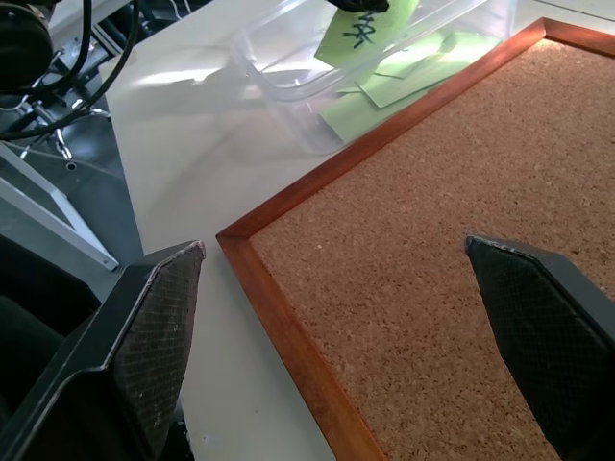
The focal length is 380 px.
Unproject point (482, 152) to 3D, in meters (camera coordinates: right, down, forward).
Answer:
(0.111, -0.049, 0.232)

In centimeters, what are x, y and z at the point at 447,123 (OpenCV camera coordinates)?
(9.8, -7.4, 25.6)

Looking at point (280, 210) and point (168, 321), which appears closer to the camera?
point (168, 321)

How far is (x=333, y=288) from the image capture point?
0.210m

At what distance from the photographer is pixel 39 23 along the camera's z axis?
0.255 metres

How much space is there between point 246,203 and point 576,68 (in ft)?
0.799

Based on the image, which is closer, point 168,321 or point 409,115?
point 168,321

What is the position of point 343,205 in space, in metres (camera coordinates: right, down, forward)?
(0.026, -0.017, 0.244)

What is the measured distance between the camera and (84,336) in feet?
0.193

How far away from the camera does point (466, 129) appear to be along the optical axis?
0.248 metres

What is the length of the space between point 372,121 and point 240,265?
0.493 feet

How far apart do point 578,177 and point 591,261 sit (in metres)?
0.054

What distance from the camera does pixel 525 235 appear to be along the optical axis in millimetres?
190

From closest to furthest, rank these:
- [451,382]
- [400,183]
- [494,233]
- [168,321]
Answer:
1. [168,321]
2. [451,382]
3. [494,233]
4. [400,183]

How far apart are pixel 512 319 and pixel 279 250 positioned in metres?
0.170

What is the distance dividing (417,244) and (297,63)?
0.850ft

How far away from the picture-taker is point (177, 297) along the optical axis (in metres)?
0.082

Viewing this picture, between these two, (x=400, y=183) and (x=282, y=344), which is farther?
(x=400, y=183)

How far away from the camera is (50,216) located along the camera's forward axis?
1.079 meters

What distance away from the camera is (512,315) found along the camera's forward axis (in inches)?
3.20

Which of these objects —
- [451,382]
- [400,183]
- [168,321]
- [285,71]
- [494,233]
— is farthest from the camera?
[285,71]

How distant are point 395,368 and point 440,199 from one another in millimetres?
102

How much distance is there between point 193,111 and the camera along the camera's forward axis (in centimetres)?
39.6
